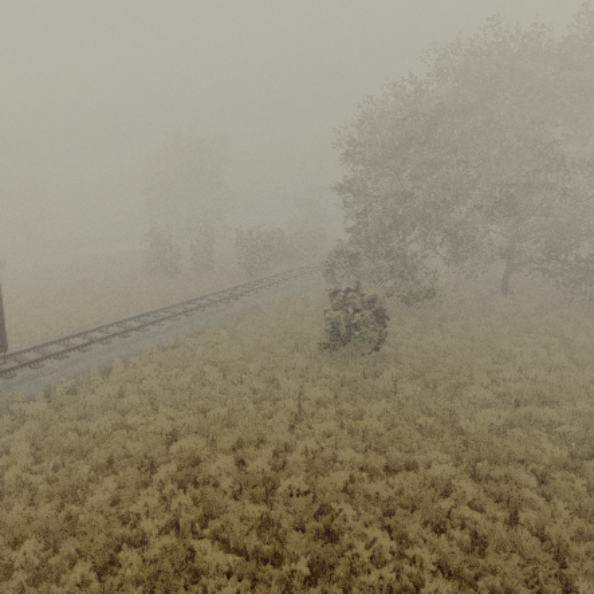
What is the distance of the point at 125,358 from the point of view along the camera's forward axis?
1716cm

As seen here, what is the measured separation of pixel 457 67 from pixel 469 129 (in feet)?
16.6

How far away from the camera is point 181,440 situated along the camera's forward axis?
1111cm

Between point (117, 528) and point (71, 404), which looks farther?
point (71, 404)

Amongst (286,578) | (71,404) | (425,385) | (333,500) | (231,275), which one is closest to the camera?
(286,578)

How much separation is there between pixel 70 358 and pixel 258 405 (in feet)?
27.1

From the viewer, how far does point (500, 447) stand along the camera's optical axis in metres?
11.6

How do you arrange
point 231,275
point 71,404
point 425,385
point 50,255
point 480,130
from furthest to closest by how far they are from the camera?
point 50,255 → point 231,275 → point 480,130 → point 425,385 → point 71,404

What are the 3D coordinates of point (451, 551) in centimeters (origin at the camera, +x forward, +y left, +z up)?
(868, -273, -458)

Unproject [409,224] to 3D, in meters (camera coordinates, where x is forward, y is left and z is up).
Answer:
(21.09, -5.27, 3.54)

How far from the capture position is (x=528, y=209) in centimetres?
2165

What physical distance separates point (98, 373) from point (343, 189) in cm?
1422

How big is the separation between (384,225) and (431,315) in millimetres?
5398

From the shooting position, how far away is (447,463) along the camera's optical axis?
11.2m

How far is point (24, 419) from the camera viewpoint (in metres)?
12.9

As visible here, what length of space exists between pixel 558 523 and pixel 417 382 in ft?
22.5

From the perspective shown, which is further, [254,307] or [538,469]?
[254,307]

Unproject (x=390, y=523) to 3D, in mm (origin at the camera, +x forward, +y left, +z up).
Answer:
(9089, -1751, -4364)

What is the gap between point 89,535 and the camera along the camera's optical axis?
317 inches

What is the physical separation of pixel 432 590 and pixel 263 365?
1004 cm
